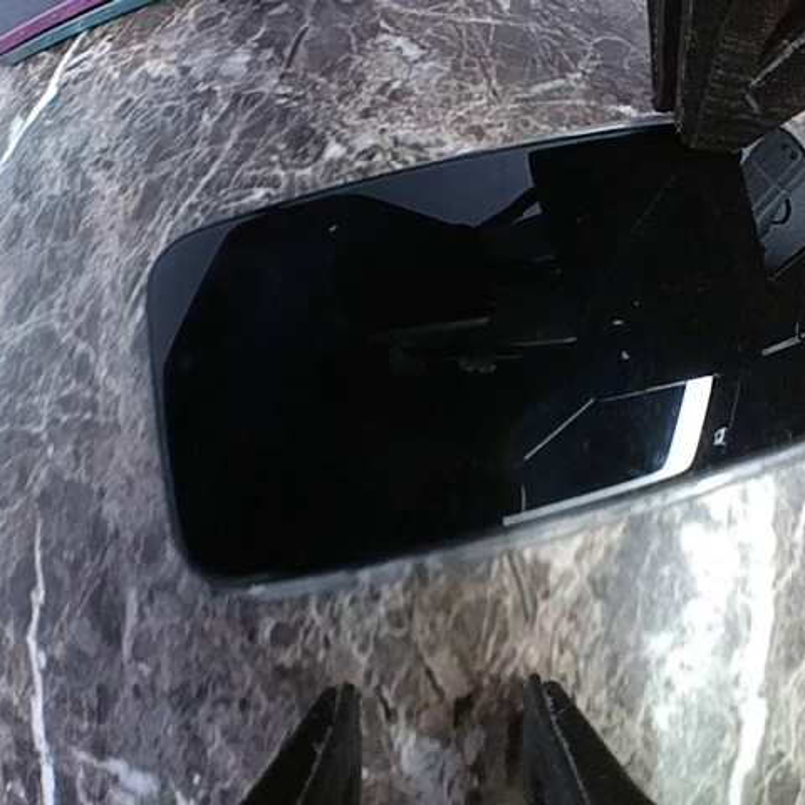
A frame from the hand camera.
Question: The purple case @ (9,24) relative to the end effector axis, up/down, as seen from the wrist camera?
Answer: A correction of 16.2 centimetres up.

Question: Right or left: which way to slide the gripper toward the purple case @ (9,24)?
Answer: Left, judging by the image.

Question: After a 30 centimetres push forward along its pointing axis, is the end effector still shy of the purple case @ (9,24)?
Answer: no

